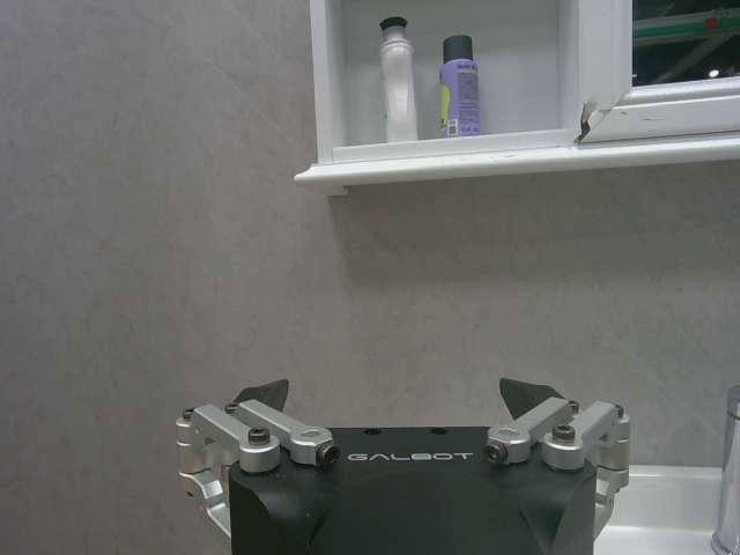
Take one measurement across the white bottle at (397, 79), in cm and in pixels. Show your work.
Actual span ≈ 3.2 cm
Edge pixels: (384, 80), (413, 78)
Span in the image = √((413 - 384)² + (80 - 78)²) = 29 px
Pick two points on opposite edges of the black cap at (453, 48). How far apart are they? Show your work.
Actual span ≈ 3.1 cm
Edge pixels: (443, 50), (472, 46)
Span in the image = √((472 - 443)² + (50 - 46)²) = 29 px
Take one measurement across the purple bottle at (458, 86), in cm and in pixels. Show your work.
Actual span ≈ 4.0 cm
Edge pixels: (440, 87), (477, 85)
Span in the image = √((477 - 440)² + (87 - 85)²) = 37 px
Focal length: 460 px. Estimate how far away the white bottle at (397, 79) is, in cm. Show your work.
Depth = focal length · actual span / span in the image = 460 · 3.2 / 29 = 50.8 cm
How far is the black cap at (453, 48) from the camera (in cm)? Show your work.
Depth = focal length · actual span / span in the image = 460 · 3.1 / 29 = 49.2 cm
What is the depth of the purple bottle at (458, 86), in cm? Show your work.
Depth = focal length · actual span / span in the image = 460 · 4.0 / 37 = 49.7 cm
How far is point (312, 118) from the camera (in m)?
0.586
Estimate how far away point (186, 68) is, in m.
0.607
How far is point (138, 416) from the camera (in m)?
0.669
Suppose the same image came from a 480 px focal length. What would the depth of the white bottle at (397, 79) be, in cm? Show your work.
Depth = focal length · actual span / span in the image = 480 · 3.2 / 29 = 53.0 cm
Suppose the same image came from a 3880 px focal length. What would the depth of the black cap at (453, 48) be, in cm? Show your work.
Depth = focal length · actual span / span in the image = 3880 · 3.1 / 29 = 414.8 cm
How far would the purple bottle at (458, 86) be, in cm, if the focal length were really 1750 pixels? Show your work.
Depth = focal length · actual span / span in the image = 1750 · 4.0 / 37 = 189.2 cm
